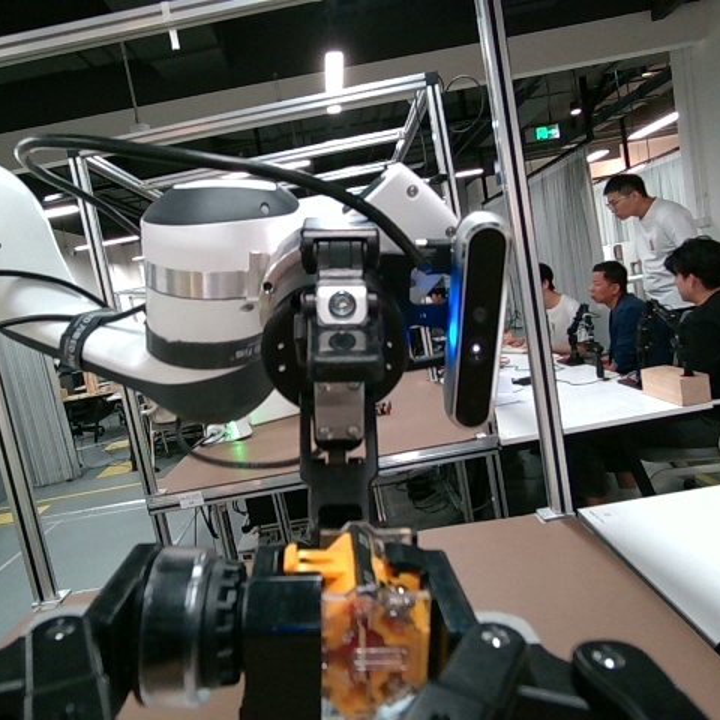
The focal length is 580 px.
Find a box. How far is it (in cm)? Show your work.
Position in the image: (665, 381)
Opposite edges: (641, 376), (709, 394)
Size in pixels = √((709 - 641)² + (394 - 376)²) = 70 px
Actual size ≈ 24.9 cm
Distance = focal length × actual size / size in pixels = 580 × 24.9 / 70 = 206.3 cm
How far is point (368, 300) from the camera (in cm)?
23.8
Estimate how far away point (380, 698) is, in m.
0.13
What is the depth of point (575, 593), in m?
0.96
